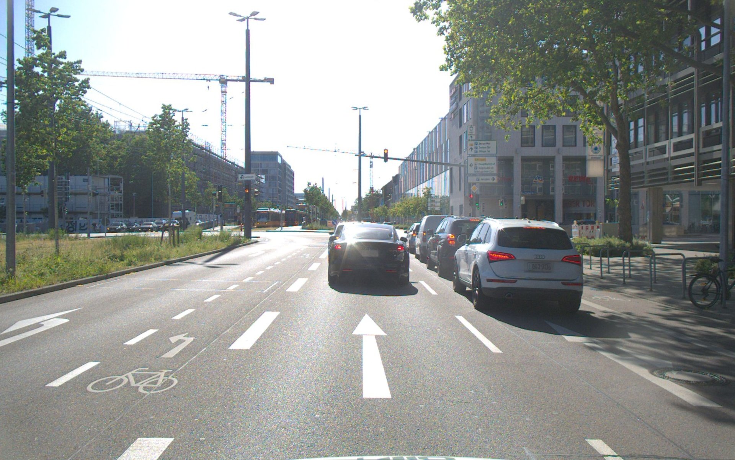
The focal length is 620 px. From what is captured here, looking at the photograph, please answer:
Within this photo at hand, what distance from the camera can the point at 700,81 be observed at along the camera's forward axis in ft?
92.8

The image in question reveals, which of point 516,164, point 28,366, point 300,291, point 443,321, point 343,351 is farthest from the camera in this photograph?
point 516,164

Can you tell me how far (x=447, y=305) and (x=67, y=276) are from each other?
8503 mm

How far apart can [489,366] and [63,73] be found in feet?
45.7

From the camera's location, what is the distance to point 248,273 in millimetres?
17185

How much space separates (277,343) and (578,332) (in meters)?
4.37

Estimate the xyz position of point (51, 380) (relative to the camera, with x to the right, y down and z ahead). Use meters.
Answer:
(-3.00, 1.37, 5.75)

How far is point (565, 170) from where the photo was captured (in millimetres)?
79731

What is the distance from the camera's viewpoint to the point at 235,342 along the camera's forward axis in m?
7.53

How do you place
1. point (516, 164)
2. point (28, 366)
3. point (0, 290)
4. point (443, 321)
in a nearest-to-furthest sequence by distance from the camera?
point (28, 366) < point (443, 321) < point (0, 290) < point (516, 164)

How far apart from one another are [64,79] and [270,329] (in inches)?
426

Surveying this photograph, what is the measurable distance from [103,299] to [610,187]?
33.4m

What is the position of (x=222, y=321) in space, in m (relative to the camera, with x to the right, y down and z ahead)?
(-2.23, 1.34, 9.12)

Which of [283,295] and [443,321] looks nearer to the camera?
[443,321]

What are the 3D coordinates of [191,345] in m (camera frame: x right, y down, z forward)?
(-2.18, 1.37, 7.43)

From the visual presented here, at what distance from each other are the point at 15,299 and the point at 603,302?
11.2 m

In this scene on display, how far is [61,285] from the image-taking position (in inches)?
488

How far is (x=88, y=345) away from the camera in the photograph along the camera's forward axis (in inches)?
287

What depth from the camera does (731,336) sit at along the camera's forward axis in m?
9.15

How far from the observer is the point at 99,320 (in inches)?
351

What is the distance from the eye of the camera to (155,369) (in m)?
6.29

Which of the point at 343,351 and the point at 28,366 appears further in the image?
the point at 343,351
